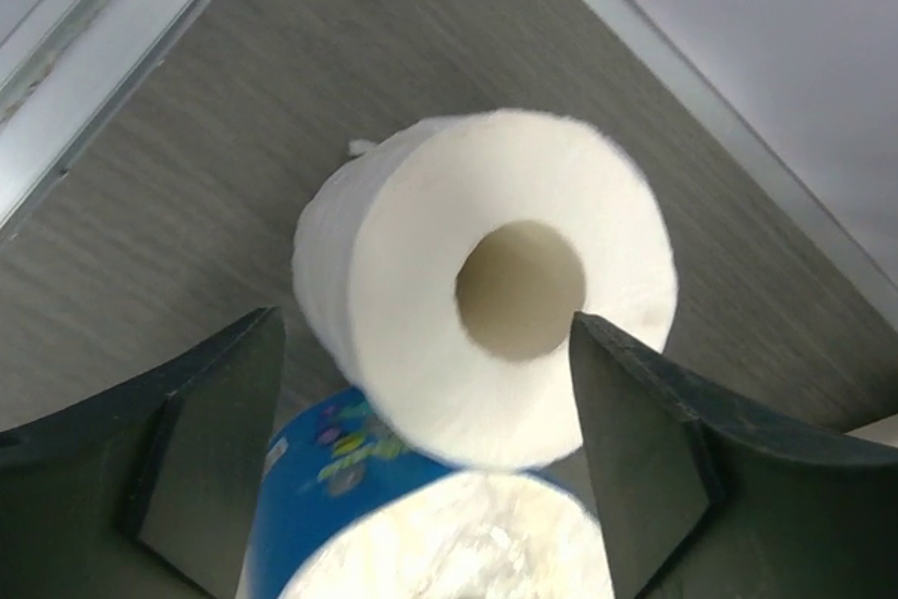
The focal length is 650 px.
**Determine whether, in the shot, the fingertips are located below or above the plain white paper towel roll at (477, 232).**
Below

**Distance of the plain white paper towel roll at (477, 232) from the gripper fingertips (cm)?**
Around 3.6 centimeters

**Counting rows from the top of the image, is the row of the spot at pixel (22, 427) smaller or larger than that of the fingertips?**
Larger

